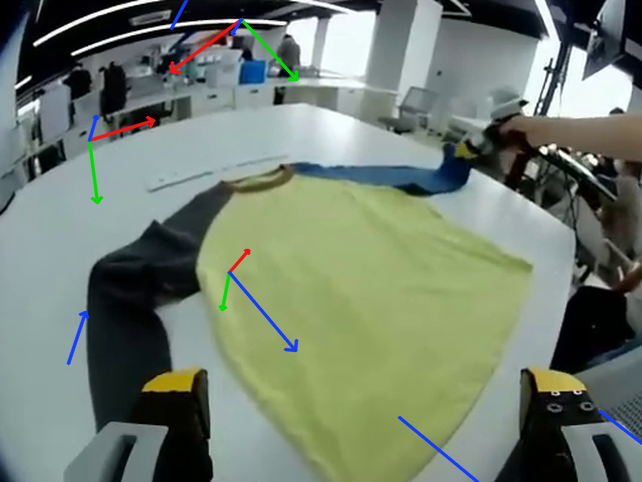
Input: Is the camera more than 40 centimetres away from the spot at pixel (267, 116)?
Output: yes
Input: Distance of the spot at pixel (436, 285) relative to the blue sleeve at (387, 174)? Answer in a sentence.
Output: A straight line from the blue sleeve at (387, 174) to the spot at pixel (436, 285) would be 29.1 centimetres long.
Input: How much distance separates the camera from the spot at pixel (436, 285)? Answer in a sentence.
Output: The image puts the spot at pixel (436, 285) at a depth of 26.6 centimetres.
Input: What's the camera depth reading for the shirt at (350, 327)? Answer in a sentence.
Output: The z-distance from the camera to the shirt at (350, 327) is 21.9 centimetres.
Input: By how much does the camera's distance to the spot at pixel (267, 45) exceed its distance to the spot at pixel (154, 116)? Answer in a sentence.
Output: The offset in depth of the spot at pixel (267, 45) relative to the spot at pixel (154, 116) is 191.8 centimetres.
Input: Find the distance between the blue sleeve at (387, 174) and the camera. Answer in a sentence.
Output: The camera depth at the blue sleeve at (387, 174) is 49.6 centimetres.
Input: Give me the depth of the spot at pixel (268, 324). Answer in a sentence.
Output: From where the picture was taken, the spot at pixel (268, 324) is about 21.7 centimetres away.
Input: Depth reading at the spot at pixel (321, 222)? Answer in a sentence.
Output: As far as I can tell, the spot at pixel (321, 222) is 34.5 centimetres from the camera.
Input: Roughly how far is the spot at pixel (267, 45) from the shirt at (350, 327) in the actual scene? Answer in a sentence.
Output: In the real scene, the spot at pixel (267, 45) and the shirt at (350, 327) are separated by 596.9 centimetres, point to point.
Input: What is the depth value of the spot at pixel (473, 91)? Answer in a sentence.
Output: The depth of the spot at pixel (473, 91) is 358.8 centimetres.
